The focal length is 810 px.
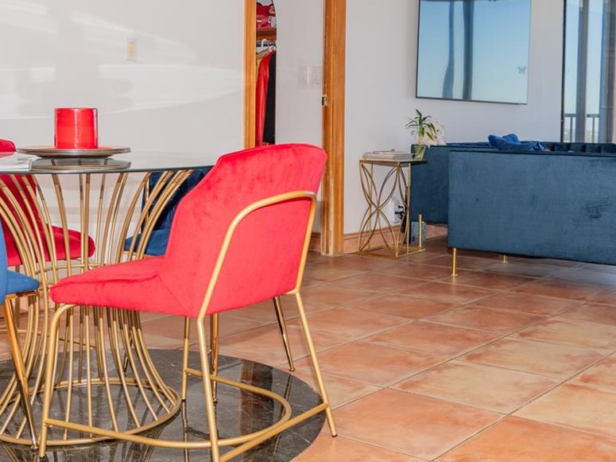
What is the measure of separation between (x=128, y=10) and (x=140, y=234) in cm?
198

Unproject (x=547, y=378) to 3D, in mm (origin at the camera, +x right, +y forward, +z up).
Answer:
(865, 2928, -532)

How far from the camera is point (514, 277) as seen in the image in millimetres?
4877

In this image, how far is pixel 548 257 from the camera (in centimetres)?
446

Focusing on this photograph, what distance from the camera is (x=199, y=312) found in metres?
2.06

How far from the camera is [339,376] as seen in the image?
2982 millimetres

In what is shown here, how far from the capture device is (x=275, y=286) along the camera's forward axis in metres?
2.28

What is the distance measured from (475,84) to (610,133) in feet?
7.98

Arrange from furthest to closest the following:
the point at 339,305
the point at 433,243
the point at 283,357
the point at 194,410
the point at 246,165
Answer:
the point at 433,243 > the point at 339,305 > the point at 283,357 > the point at 194,410 > the point at 246,165

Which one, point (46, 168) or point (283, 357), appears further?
point (283, 357)

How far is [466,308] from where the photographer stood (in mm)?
4070

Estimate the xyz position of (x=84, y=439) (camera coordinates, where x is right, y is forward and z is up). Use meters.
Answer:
(-0.63, 2.44, -0.59)

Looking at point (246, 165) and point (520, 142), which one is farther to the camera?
point (520, 142)

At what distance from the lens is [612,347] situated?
3314mm

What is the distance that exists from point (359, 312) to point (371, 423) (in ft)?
4.75

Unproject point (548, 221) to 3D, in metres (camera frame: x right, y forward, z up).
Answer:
(1.32, 4.41, 0.05)

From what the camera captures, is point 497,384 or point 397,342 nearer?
point 497,384

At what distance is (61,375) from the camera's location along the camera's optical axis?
3055 mm

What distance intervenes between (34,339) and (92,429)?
1.33 feet

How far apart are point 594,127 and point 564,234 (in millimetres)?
4551

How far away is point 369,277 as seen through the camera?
485 cm

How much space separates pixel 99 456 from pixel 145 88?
8.01 ft

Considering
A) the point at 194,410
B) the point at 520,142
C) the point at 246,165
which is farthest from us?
the point at 520,142
